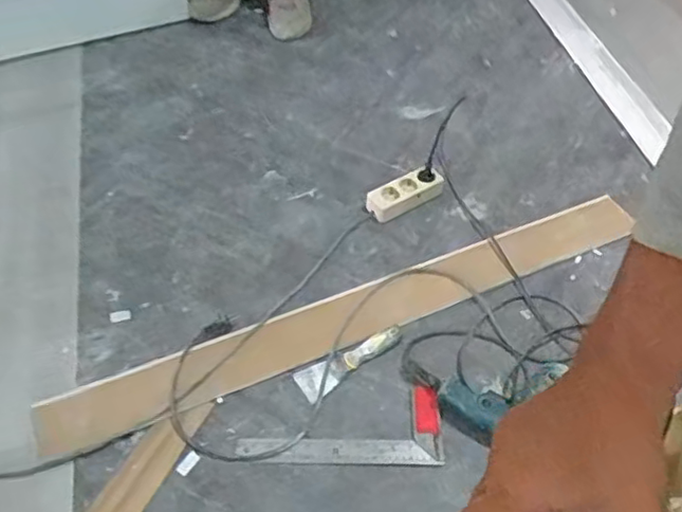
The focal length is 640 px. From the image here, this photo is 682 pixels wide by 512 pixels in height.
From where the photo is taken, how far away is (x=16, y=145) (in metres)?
1.485

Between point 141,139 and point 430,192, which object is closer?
point 430,192

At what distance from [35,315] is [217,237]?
1.125 feet

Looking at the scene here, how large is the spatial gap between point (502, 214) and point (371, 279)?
31.7cm

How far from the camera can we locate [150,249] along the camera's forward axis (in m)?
1.213

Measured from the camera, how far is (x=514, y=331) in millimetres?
1075

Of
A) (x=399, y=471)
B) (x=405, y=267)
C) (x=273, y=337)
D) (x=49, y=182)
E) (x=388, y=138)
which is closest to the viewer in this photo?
(x=399, y=471)

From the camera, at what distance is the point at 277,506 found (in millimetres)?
886

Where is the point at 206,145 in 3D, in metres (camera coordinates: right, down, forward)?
(-0.291, -0.240, 1.389)

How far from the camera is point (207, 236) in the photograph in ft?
4.042

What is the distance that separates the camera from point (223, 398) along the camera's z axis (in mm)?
987

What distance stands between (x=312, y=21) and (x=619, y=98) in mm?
834

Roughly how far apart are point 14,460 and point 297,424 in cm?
41.2

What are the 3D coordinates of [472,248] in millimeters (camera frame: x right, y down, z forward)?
(244, -15, 1194)

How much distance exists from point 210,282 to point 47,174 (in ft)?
1.556

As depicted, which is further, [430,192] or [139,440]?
[430,192]

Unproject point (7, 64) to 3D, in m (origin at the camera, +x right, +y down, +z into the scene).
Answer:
(-0.822, -0.474, 1.580)

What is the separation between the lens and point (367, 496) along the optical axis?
2.958 feet

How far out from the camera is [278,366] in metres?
1.024

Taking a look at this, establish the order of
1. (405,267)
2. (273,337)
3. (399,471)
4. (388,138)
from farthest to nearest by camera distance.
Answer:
(388,138) > (405,267) > (273,337) > (399,471)

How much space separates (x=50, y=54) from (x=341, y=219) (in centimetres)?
90.1

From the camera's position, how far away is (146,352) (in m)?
1.044

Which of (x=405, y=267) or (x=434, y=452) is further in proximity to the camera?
(x=405, y=267)
